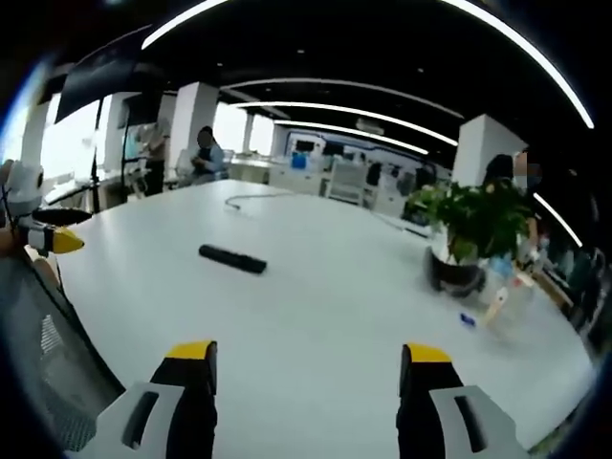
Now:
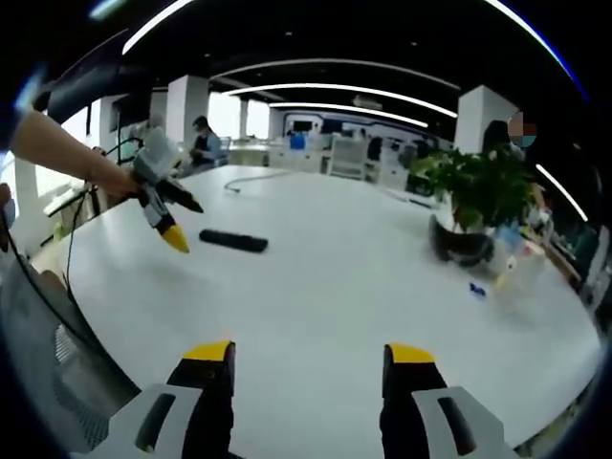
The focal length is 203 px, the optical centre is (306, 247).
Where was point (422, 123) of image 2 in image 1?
[422, 150]
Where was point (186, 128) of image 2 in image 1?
[192, 136]
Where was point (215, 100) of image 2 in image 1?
[222, 111]
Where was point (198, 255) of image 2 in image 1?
[196, 270]
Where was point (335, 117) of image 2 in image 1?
[337, 139]
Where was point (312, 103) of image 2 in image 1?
[316, 123]
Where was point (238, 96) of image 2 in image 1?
[245, 109]
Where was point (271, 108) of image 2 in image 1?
[275, 125]
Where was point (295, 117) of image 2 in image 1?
[298, 136]
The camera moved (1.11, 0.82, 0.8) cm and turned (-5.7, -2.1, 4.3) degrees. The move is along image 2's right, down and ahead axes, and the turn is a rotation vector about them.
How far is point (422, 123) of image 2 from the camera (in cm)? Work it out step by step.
Same point in image 1: (422, 150)
Lens distortion: too large to triangulate
Depth: about 423.2 cm
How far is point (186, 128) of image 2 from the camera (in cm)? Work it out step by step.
Same point in image 1: (192, 136)
Lens distortion: too large to triangulate
Depth: about 272.0 cm
